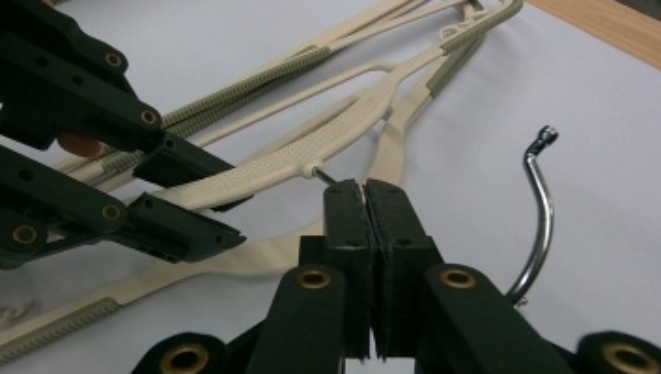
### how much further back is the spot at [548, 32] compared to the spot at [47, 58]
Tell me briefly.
Relative to the spot at [47, 58], the spot at [548, 32] is further back by 16.7 cm.

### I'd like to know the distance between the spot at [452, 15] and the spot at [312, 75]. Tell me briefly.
Between the spot at [452, 15] and the spot at [312, 75], the distance is 12.3 cm.

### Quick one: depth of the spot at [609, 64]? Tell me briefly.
The camera sees the spot at [609, 64] at a depth of 27.2 cm.

